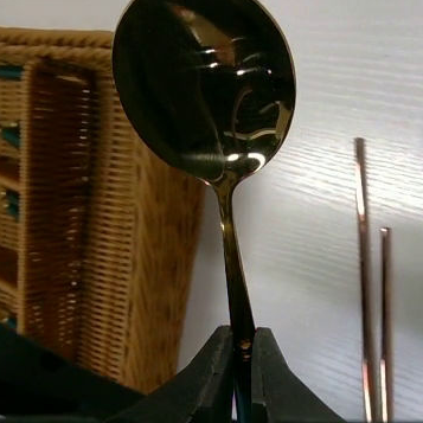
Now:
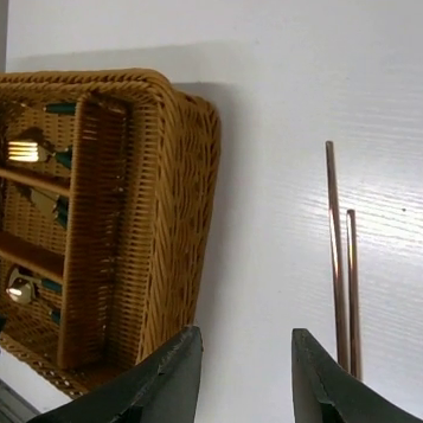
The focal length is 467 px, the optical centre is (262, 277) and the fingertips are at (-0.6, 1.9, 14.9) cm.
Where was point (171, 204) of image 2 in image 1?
[154, 213]
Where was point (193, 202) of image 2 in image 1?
[181, 203]
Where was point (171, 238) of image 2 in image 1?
[155, 255]
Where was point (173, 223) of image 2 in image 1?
[157, 235]
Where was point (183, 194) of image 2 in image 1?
[168, 199]
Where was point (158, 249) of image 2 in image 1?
[139, 270]
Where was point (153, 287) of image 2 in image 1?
[134, 313]
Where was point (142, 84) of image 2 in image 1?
[111, 53]
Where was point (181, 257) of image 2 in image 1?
[167, 272]
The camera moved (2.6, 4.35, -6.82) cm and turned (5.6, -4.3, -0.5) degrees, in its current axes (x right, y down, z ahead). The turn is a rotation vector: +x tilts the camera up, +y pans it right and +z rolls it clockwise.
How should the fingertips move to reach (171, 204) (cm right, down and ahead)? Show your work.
In image 1: (154, 213)
Lens distortion: small
Corrected for the turn = (154, 213) rotated by (-5.6, 4.3, 0.5) degrees = (191, 259)
Parallax in y = 259 - 204 = 55 px
Pixels from centre = 259 - 277 = -18 px
Depth = (focal length * move down - pixels from centre * move ahead) / parallax = (467 * 4.35 - (-18) * (-6.82)) / 55 = (2031.45 - 122.76) / 55 = 1908.69 / 55 = 34.7 cm
Right of the camera = (x - centre x) * depth / focal length = (171 - 262) * 34.7 / 467 = -6.8 cm
Down from the camera = (y - centre y) * depth / focal length = (204 - 277) * 34.7 / 467 = -5.4 cm
Offset = (right, down, depth) - fingertips = (-6.8, -5.4, 34.7) - (-0.6, 1.9, 14.9) = (-6.2, -7.3, 19.8) cm
Between the fingers? no
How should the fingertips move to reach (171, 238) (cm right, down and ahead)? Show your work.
In image 1: (155, 255)
Lens distortion: small
Corrected for the turn = (155, 255) rotated by (-5.6, 4.3, 0.5) degrees = (191, 300)
Parallax in y = 300 - 238 = 62 px
Pixels from centre = 300 - 277 = 23 px
Depth = (focal length * move down - pixels from centre * move ahead) / parallax = (467 * 4.35 - 23 * (-6.82)) / 62 = (2031.45 - (-156.86)) / 62 = 2188.31 / 62 = 35.3 cm
Right of the camera = (x - centre x) * depth / focal length = (171 - 262) * 35.3 / 467 = -6.9 cm
Down from the camera = (y - centre y) * depth / focal length = (238 - 277) * 35.3 / 467 = -2.9 cm
Offset = (right, down, depth) - fingertips = (-6.9, -2.9, 35.3) - (-0.6, 1.9, 14.9) = (-6.3, -4.8, 20.4) cm
Between the fingers? no
